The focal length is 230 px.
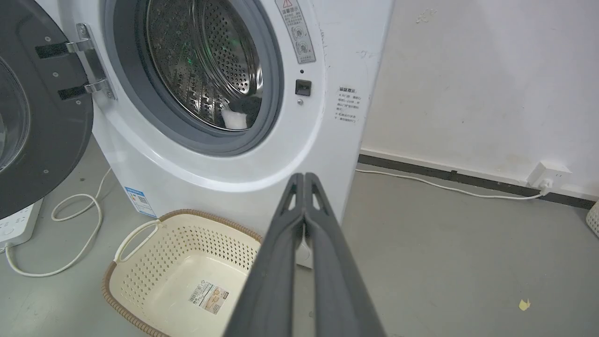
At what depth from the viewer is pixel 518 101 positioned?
687mm

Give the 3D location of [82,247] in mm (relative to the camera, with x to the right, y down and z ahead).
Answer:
(-627, 238, 636)

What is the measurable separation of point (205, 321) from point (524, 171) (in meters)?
1.11

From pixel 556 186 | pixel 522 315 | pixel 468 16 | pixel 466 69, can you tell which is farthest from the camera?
pixel 556 186

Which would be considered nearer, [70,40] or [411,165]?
[70,40]

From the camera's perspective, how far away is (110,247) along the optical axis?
0.64 m

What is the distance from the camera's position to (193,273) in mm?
587

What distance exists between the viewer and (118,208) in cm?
75.0

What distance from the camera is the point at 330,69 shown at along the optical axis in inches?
11.39

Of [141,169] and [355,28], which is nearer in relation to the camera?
[355,28]

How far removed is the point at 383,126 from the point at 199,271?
2.532 ft

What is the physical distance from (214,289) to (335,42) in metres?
0.59

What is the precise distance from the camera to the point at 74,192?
2.625 feet

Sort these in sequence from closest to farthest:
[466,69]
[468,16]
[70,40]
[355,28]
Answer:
[355,28] → [70,40] → [468,16] → [466,69]

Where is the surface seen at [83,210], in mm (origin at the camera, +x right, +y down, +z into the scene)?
(-720, 151, 740)

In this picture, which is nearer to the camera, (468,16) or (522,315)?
(522,315)

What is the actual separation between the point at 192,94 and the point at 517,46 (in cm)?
89.4

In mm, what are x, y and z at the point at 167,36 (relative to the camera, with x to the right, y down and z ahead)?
(-275, -270, 472)

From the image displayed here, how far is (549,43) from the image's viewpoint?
585 millimetres

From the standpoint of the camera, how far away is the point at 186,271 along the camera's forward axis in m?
0.59

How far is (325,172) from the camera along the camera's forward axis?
383mm

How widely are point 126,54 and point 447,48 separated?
0.82 meters

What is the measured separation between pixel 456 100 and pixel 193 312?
0.96 meters
